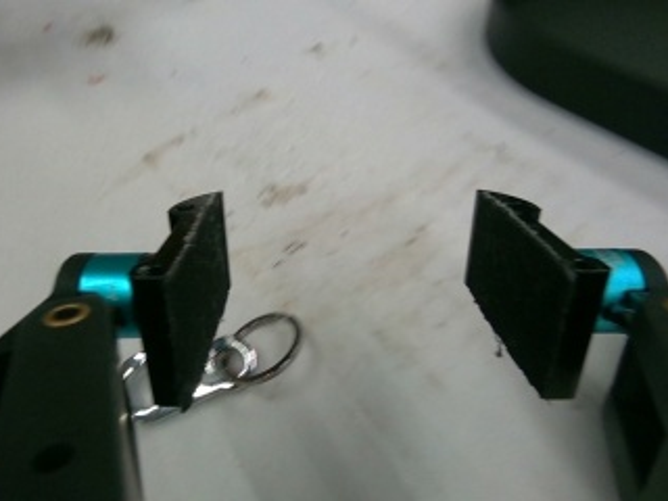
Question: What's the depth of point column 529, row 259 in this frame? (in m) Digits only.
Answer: 0.085

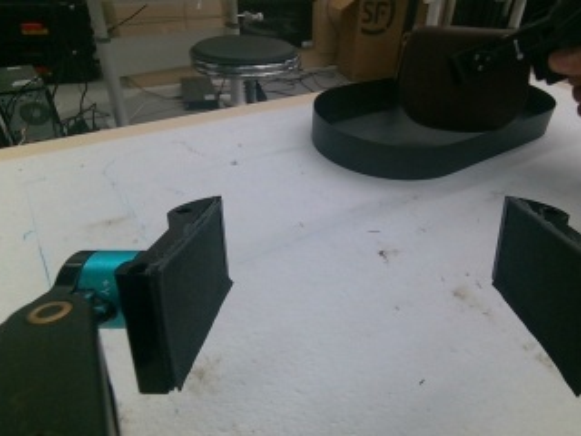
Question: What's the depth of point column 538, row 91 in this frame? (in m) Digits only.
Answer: 0.437

